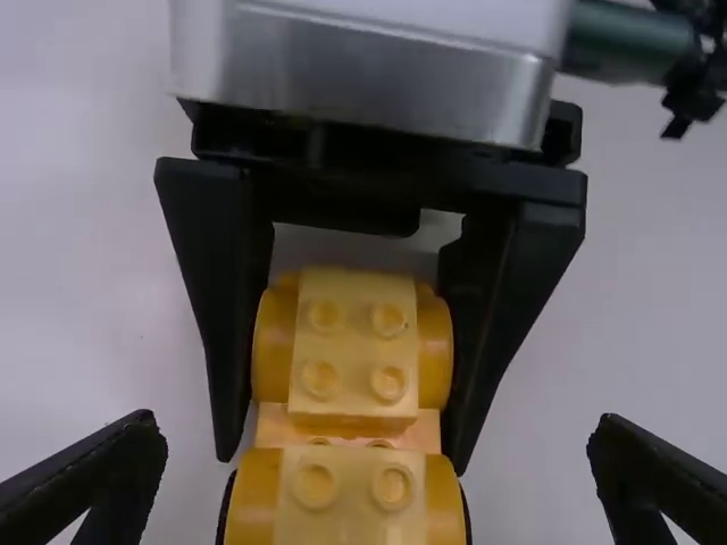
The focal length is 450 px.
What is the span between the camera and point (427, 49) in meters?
0.048

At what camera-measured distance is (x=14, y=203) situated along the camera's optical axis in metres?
0.173

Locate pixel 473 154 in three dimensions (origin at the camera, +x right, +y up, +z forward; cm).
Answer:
(2.4, 2.9, 10.5)

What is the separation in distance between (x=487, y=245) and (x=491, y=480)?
77 millimetres

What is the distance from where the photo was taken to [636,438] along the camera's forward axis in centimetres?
7.9

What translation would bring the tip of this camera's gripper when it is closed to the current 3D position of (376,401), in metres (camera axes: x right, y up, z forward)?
(0.000, 0.004, 0.015)

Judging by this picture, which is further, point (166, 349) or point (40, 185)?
point (40, 185)

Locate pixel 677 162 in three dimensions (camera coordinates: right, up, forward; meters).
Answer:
(0.154, 0.058, 0.222)

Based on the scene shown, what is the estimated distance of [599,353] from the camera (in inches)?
6.55

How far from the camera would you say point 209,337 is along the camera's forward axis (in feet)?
0.361

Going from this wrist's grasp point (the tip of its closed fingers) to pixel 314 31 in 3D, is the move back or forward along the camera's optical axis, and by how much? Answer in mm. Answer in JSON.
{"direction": "back", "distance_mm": 46}

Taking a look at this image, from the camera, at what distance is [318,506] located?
9.6cm

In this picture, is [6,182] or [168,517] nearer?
[168,517]

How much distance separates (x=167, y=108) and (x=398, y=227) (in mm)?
133

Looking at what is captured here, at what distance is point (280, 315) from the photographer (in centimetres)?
11.8

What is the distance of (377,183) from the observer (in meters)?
0.106

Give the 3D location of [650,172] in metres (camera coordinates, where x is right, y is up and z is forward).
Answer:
(0.137, 0.052, 0.217)

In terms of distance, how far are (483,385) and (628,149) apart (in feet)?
0.571

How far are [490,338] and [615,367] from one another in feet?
0.264

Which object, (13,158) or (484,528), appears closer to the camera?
(484,528)

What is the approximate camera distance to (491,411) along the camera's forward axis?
0.152 metres

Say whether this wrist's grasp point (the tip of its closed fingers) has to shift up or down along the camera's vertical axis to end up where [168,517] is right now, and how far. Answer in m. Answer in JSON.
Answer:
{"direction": "down", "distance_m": 0.035}

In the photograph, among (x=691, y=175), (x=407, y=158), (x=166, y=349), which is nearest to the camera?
(x=407, y=158)

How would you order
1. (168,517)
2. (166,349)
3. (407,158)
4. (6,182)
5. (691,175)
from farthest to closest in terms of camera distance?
(691,175) > (6,182) > (166,349) > (168,517) > (407,158)

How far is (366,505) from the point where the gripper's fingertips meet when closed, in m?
0.017

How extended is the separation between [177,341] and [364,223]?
0.076m

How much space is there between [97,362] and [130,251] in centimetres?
4.4
